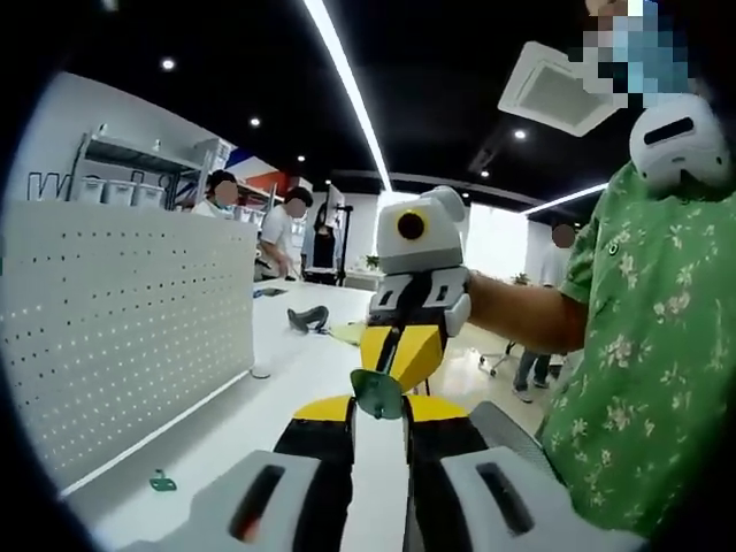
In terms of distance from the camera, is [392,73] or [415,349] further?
[392,73]

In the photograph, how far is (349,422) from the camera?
8.1 cm

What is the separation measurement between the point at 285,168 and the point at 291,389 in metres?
4.89

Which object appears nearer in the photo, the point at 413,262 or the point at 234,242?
the point at 413,262

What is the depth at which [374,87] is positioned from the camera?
219.6cm

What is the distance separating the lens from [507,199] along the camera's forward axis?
195.26 inches

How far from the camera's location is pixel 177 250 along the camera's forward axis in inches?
11.67

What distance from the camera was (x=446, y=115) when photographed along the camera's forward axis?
2556mm

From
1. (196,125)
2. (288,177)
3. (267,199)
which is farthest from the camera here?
(288,177)

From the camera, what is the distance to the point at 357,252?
5.82 m

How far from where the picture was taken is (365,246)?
19.085 feet

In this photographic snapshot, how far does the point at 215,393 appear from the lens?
0.41 metres

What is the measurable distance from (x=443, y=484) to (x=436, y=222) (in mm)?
184

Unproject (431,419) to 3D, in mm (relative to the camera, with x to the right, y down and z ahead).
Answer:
(22, 53, 81)

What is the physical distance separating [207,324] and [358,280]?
311.6cm

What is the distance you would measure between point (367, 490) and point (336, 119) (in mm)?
3848

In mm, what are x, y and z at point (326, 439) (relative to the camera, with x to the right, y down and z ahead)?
(-16, 52, 66)
